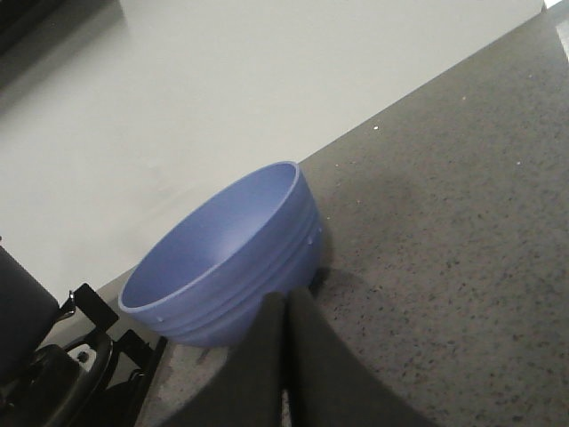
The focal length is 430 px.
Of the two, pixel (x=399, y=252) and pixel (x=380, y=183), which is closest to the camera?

pixel (x=399, y=252)

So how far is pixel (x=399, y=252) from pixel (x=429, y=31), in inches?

14.0 in

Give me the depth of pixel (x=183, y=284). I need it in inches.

13.6 in

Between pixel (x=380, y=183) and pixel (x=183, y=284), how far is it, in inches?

7.2 in

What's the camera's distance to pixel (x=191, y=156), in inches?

23.1 in

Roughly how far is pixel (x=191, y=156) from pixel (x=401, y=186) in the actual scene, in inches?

13.0 in

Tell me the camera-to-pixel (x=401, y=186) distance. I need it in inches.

13.7 in

